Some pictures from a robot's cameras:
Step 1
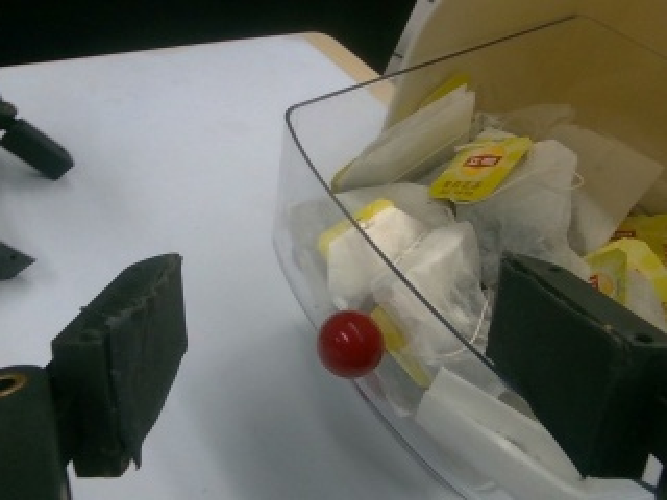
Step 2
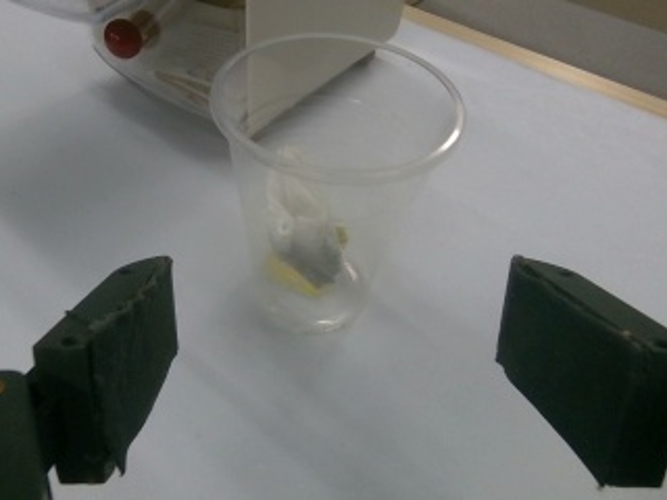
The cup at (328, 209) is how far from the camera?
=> 13.0 cm
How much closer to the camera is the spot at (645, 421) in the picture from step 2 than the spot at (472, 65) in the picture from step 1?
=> 9.8 cm
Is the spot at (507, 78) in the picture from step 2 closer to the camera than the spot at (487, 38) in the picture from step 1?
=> no
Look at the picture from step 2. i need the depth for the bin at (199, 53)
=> 21.6 cm
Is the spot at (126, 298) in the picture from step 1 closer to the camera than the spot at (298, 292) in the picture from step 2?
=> yes
